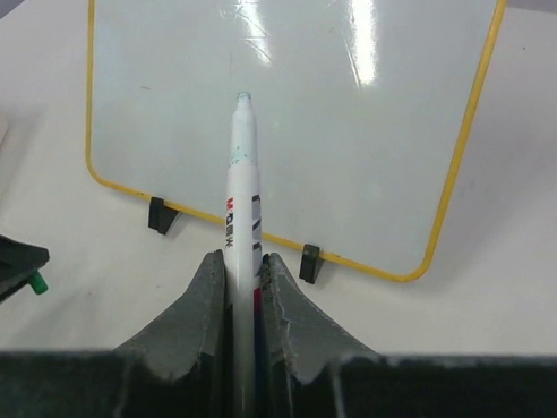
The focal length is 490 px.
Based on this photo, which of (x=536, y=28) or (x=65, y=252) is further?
(x=536, y=28)

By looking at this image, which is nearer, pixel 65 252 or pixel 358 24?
pixel 358 24

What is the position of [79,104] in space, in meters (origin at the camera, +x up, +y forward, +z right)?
(0.136, 0.620, -0.258)

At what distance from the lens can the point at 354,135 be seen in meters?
0.376

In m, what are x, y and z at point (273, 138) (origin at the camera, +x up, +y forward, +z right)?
(0.058, 0.403, -0.004)

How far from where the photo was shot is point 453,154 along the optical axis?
1.152 feet

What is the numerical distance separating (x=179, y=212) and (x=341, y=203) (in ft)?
0.587

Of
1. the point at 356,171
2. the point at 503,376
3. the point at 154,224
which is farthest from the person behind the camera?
the point at 154,224

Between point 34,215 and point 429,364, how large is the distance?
552 mm

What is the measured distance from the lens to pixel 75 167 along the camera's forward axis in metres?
0.550

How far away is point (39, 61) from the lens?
69.4cm

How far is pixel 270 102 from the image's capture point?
395 mm

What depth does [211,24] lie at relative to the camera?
1.304 feet

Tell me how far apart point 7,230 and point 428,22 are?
45.3 cm

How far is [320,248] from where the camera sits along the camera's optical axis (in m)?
0.412

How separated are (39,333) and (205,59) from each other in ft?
0.934

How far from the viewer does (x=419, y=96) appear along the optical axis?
1.148ft

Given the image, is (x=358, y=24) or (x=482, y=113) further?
(x=482, y=113)

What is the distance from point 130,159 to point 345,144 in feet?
0.703

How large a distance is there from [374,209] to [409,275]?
0.059 m

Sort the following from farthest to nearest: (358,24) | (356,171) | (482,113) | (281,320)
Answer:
1. (482,113)
2. (356,171)
3. (358,24)
4. (281,320)

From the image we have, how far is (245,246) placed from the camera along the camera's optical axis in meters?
0.128

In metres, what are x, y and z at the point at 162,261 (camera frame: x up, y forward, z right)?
(-0.049, 0.460, -0.110)
